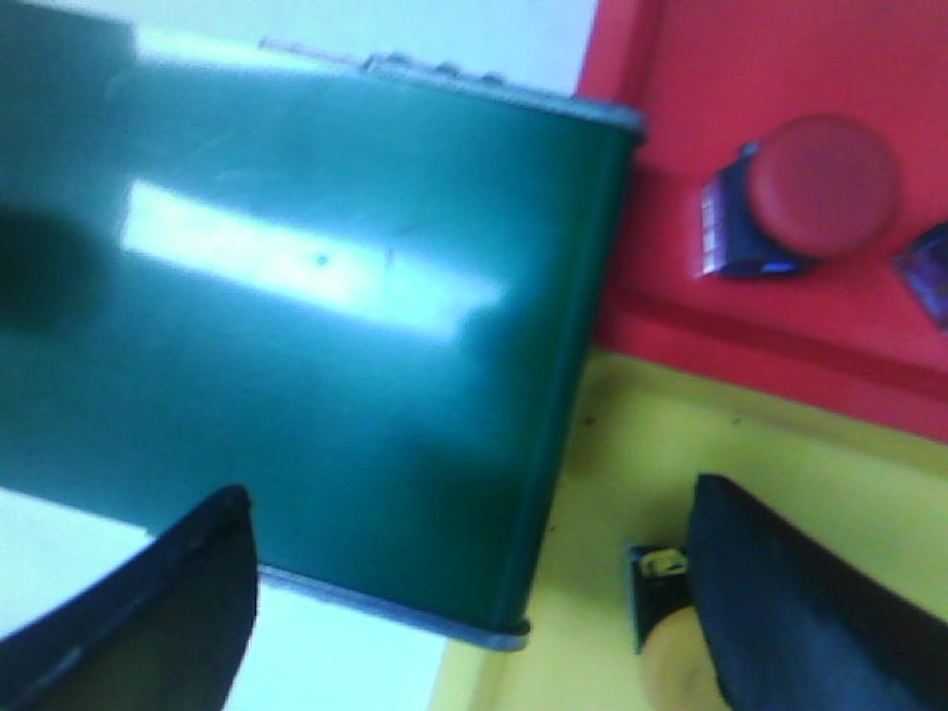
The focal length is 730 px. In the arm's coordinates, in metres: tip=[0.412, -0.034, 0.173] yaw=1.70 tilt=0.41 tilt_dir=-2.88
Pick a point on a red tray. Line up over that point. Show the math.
Red tray: pixel (840, 339)
Going straight down, the gripper lands at: (504, 466)
Error right in the picture ≈ 0.120 m
Error up in the picture ≈ 0.036 m
Picture right, in the arm's axes = (cos(yaw), sin(yaw)) = (cos(1.70), sin(1.70)) = (-0.129, 0.992)
Picture up, in the arm's axes = (-sin(yaw), cos(yaw)) = (-0.992, -0.129)
Move = error right · picture right + error up · picture up = 0.120 · (-0.129, 0.992) + 0.036 · (-0.992, -0.129) = (-0.051, 0.114) m
Goal = tip + move = (0.412, -0.034) + (-0.051, 0.114) = (0.361, 0.080) m
Distance to move = √((-0.051)² + 0.114²) = 0.125 m
Lined up already (within 0.02 m)? 0.125 ≥ 0.02, so no
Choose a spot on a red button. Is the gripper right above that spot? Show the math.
Red button: pixel (824, 177)
Going straight down, the gripper lands at: (504, 466)
Error right in the picture ≈ 0.084 m
Error up in the picture ≈ 0.075 m
Picture right, in the arm's axes = (cos(yaw), sin(yaw)) = (cos(1.70), sin(1.70)) = (-0.129, 0.992)
Picture up, in the arm's axes = (-sin(yaw), cos(yaw)) = (-0.992, -0.129)
Move = error right · picture right + error up · picture up = 0.084 · (-0.129, 0.992) + 0.075 · (-0.992, -0.129) = (-0.085, 0.074) m
Goal = tip + move = (0.412, -0.034) + (-0.085, 0.074) = (0.327, 0.040) m
Distance to move = √((-0.085)² + 0.074²) = 0.113 m
Lined up (within 0.02 m)? 0.113 ≥ 0.02, so no
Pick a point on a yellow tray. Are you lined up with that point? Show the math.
Yellow tray: pixel (861, 485)
Going straight down, the gripper lands at: (504, 466)
Error right in the picture ≈ 0.125 m
Error up in the picture ≈ -0.017 m
Picture right, in the arm's axes = (cos(yaw), sin(yaw)) = (cos(1.70), sin(1.70)) = (-0.129, 0.992)
Picture up, in the arm's axes = (-sin(yaw), cos(yaw)) = (-0.992, -0.129)
Move = error right · picture right + error up · picture up = 0.125 · (-0.129, 0.992) + (-0.017) · (-0.992, -0.129) = (0.001, 0.126) m
Goal = tip + move = (0.412, -0.034) + (0.001, 0.126) = (0.413, 0.092) m
Distance to move = √(0.001² + 0.126²) = 0.126 m
Lined up (within 0.02 m)? 0.126 ≥ 0.02, so no
